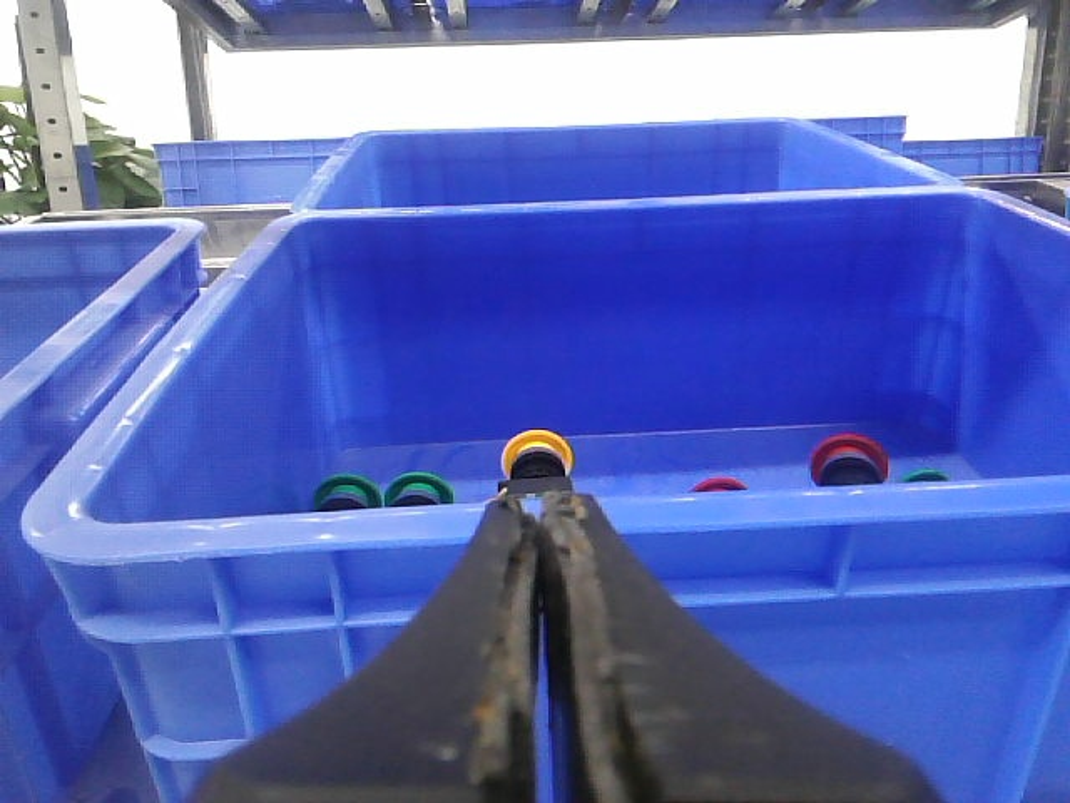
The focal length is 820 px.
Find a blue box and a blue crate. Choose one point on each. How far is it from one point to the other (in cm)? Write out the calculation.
Blue box: pixel (206, 174), depth ≈ 148.2 cm
Blue crate: pixel (492, 166), depth ≈ 79.8 cm
Offset in the image plane ≈ 56.9 cm
Depth offset = 148.2 − 79.8 = 68.4 cm
Distance = √(offset in the image plane² + depth offset²) = √(56.9² + 68.4²) = 89.0 cm
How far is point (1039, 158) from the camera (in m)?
1.912
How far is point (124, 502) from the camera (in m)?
0.244
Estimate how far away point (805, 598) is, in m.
0.222
